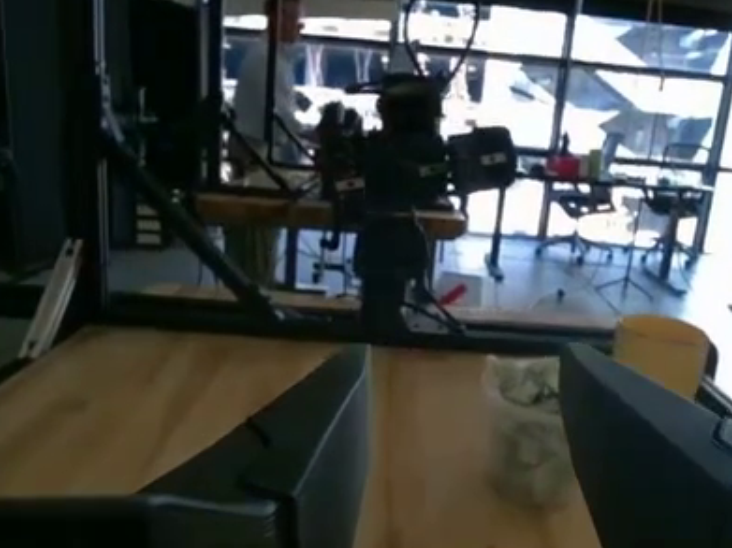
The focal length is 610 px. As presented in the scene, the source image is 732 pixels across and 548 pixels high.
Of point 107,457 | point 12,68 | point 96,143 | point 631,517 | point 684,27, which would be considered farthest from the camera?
point 684,27

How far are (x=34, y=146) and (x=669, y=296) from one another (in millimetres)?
3692

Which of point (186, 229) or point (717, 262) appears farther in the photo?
point (717, 262)

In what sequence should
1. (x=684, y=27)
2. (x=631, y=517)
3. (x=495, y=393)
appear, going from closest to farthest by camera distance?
(x=631, y=517)
(x=495, y=393)
(x=684, y=27)

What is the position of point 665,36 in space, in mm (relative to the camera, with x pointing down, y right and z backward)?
(-1770, 2231, -4335)

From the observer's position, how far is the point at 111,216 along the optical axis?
30.29 inches

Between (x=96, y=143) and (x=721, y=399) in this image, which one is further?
(x=96, y=143)

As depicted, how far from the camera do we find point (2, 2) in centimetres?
281.9

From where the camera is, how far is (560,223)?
4493 mm

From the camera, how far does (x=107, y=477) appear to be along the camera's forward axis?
0.47 m

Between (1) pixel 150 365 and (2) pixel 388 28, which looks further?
(2) pixel 388 28

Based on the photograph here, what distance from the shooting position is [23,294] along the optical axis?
812 millimetres

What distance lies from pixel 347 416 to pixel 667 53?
5.09 metres

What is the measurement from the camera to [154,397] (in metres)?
0.60

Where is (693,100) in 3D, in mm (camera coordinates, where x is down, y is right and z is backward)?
(-1301, 2448, -4334)

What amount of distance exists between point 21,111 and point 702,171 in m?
4.29

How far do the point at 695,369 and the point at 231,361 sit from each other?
18.95 inches

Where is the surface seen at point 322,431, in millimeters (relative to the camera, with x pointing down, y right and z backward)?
(19, -5, -73)

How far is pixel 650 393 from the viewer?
0.08 metres

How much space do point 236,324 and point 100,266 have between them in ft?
0.57

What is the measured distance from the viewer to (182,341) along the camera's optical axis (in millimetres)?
745

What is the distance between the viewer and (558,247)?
4.65 meters

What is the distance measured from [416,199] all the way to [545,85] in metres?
4.27
